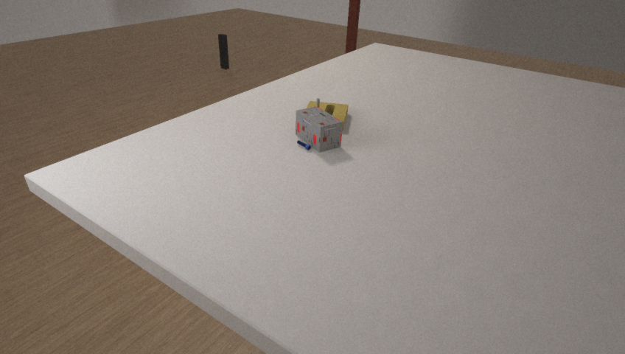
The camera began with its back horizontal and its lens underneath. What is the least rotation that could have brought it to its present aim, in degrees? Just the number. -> 59
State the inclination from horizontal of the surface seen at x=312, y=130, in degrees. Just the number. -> 90
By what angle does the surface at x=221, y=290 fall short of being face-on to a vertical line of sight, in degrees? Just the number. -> 0
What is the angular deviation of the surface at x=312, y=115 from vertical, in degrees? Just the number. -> 89
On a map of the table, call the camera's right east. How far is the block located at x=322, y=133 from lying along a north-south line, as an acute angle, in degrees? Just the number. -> 33
